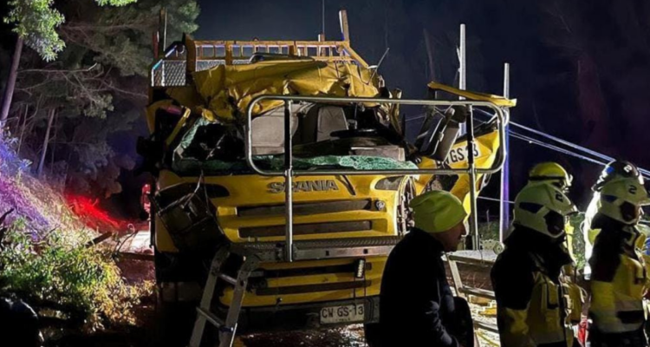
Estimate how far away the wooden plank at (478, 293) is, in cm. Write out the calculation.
Opposite edges: (459, 288), (494, 295)
Real size: about 31.8 cm
Size in the image = sqrt((494 - 459)^2 + (295 - 288)^2) = 36 px
Focal length: about 640 px
Distance = focal length * real size / size in the image = 640 * 31.8 / 36 = 565.3 cm
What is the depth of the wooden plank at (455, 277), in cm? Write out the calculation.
Opposite edges: (451, 260), (461, 296)
Real size: about 34.6 cm
Size in the image = sqrt((461 - 451)^2 + (296 - 260)^2) = 37 px
Distance = focal length * real size / size in the image = 640 * 34.6 / 37 = 598.5 cm
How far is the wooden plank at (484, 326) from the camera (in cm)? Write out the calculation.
Opposite edges: (473, 323), (498, 329)
Real size: about 21.9 cm
Size in the image = sqrt((498 - 473)^2 + (329 - 323)^2) = 26 px
Distance = focal length * real size / size in the image = 640 * 21.9 / 26 = 539.1 cm
